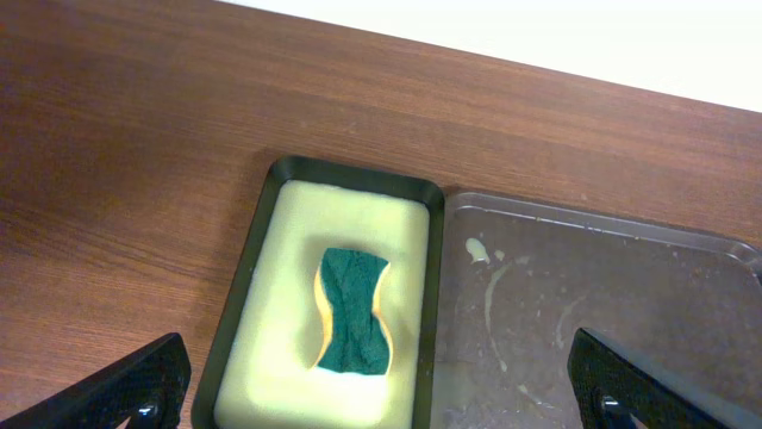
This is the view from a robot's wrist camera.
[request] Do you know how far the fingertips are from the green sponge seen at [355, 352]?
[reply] The distance from the fingertips to the green sponge is 25.7 cm.
